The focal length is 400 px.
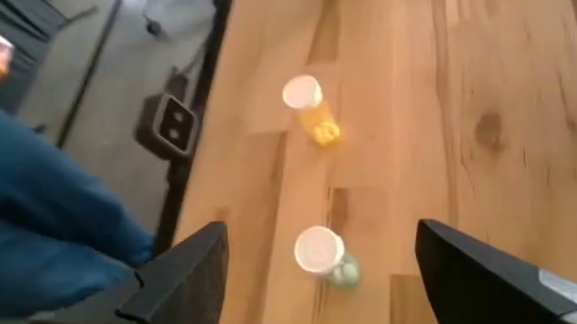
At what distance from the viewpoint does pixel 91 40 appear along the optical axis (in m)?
2.11

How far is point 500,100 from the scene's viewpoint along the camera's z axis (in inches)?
11.27

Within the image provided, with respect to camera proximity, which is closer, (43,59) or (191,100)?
(191,100)

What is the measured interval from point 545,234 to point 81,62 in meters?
2.24

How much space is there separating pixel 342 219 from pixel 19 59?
2.27 metres

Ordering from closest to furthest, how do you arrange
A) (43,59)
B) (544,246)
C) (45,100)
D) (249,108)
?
1. (544,246)
2. (249,108)
3. (45,100)
4. (43,59)

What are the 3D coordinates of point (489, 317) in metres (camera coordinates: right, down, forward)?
(0.038, 0.029, 0.074)

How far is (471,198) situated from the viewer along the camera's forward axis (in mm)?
264

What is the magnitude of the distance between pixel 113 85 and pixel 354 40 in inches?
67.97

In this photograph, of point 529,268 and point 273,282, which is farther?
point 273,282

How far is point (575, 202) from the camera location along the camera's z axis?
240mm

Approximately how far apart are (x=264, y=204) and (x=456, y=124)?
157mm

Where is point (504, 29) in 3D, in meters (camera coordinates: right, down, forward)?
(0.168, -0.103, 0.311)

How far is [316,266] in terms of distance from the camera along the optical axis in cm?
21.7

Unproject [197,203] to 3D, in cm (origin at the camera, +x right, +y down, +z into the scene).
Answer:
(-7.9, 3.6, 35.1)

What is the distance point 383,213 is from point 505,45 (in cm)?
16.0

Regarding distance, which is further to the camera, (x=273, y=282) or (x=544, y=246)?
(x=273, y=282)

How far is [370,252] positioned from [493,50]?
0.596 ft

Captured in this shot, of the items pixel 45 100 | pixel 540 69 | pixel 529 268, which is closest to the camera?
pixel 529 268

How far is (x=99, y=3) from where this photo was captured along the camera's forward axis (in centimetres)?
225.7

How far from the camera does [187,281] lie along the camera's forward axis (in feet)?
0.24

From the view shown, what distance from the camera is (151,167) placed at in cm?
150.0

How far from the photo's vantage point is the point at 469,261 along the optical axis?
0.264ft
